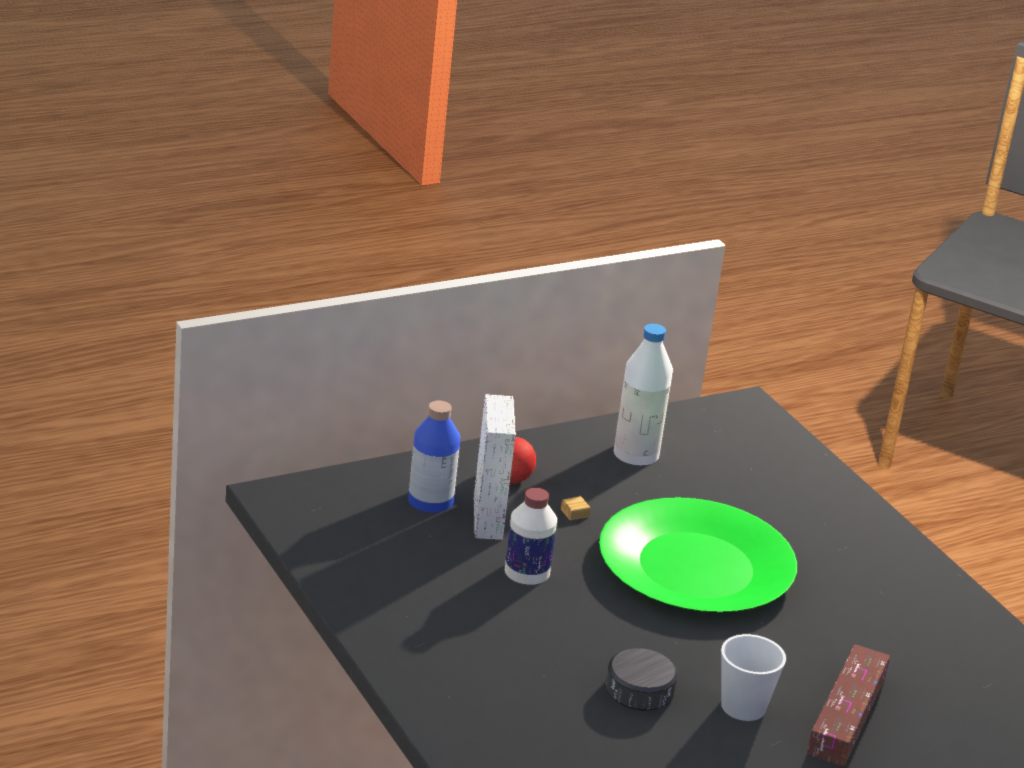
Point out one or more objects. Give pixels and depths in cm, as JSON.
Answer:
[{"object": "bottle", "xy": [644, 400], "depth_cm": 321.9}]

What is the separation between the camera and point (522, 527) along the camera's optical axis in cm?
295.2

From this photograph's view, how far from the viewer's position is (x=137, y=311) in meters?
5.184

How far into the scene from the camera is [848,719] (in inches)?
108.38

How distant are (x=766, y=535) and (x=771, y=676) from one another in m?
0.393

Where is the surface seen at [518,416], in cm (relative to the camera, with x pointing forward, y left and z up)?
(352.2, -1.0, -4.9)

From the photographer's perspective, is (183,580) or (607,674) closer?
(607,674)

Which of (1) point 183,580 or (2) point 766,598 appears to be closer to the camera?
(2) point 766,598

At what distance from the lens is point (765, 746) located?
2752mm

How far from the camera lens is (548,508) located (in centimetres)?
296.4

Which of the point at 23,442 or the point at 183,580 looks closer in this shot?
the point at 183,580

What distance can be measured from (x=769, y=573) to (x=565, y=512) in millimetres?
291

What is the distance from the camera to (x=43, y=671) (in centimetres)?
404.3

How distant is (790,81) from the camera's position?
22.193 feet

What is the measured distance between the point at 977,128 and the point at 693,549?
149.33 inches

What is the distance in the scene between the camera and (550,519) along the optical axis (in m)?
2.961

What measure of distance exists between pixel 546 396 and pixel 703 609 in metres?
0.672

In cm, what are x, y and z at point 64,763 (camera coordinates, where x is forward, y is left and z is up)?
(383.9, 74.3, -63.0)
